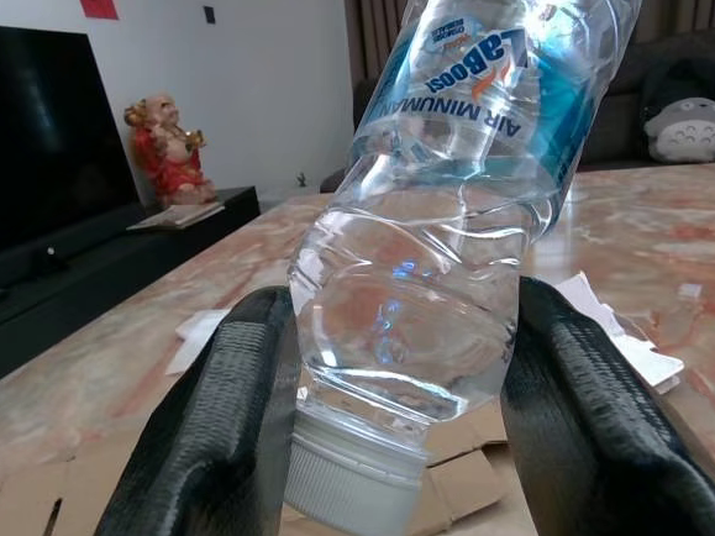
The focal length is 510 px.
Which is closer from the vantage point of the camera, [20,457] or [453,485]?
[453,485]

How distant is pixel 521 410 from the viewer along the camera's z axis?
3.33 inches

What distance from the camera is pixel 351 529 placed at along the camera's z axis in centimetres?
8.5

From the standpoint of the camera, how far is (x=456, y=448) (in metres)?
0.28

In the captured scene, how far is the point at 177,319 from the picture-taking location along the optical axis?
0.54 meters

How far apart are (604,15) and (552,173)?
38 millimetres

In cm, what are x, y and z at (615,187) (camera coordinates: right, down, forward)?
(40.6, -12.8, 78.6)

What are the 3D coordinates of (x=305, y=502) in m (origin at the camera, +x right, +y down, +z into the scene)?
(-0.009, 0.040, 0.086)

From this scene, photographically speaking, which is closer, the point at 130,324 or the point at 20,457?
the point at 20,457

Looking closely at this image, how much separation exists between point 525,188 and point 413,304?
32 millimetres

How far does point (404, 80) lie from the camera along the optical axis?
0.346 ft

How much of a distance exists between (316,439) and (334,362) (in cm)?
1.3

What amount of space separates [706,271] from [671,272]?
0.096ft

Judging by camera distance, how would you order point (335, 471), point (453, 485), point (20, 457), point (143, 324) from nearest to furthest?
point (335, 471)
point (453, 485)
point (20, 457)
point (143, 324)

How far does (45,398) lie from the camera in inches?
16.97

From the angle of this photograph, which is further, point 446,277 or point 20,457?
point 20,457

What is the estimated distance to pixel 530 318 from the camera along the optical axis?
0.08 meters

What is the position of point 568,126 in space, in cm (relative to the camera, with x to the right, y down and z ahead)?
(4.2, -2.8, 10.0)

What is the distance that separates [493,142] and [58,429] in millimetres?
411

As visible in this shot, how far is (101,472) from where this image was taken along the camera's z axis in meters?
0.30

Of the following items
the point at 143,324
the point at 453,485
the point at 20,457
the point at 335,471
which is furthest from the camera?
the point at 143,324

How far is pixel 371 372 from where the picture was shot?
0.293 ft
